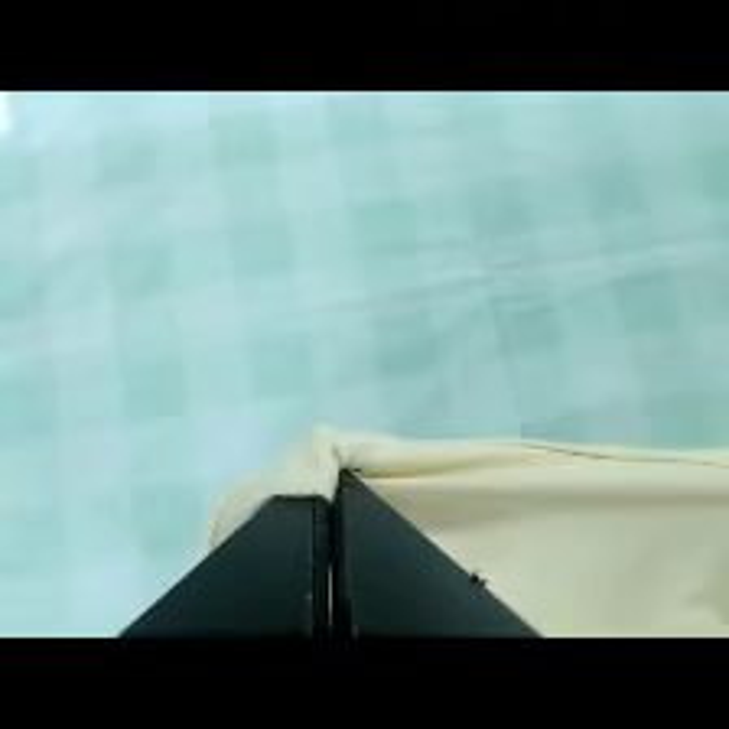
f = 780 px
Question: How far do you reckon pixel <275, 151> is from pixel <125, 288>?
A. 5 centimetres
B. 3 centimetres
C. 13 centimetres
D. 8 centimetres
Answer: C

Question: How far into the scene is pixel <291, 216>, counting from the camera?
A. 48 centimetres
B. 89 centimetres
Answer: A

Question: Estimate depth: pixel <235, 115>.
A. 239 centimetres
B. 141 centimetres
C. 49 centimetres
D. 83 centimetres
Answer: C

Question: In this photo, does pixel <275, 151> lie less than 20 centimetres from the point the shot was taken from?
A. Yes
B. No
Answer: B

